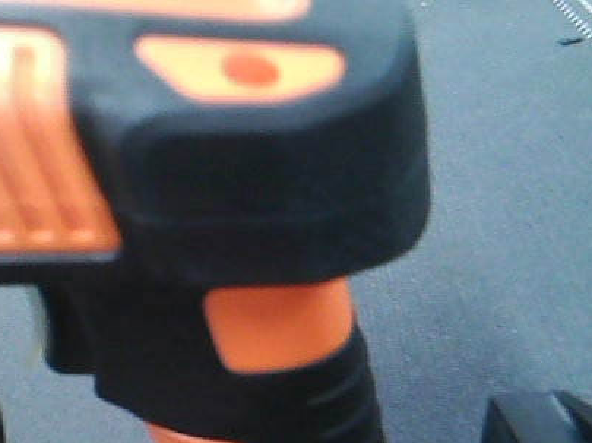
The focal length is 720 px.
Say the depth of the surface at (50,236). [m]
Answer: 0.078 m
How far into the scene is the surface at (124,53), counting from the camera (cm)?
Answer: 7.7 cm
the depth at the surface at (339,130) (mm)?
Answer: 80 mm
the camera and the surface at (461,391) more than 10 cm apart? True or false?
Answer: true
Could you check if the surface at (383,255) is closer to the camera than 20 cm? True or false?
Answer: true
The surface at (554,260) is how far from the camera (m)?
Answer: 0.281 m
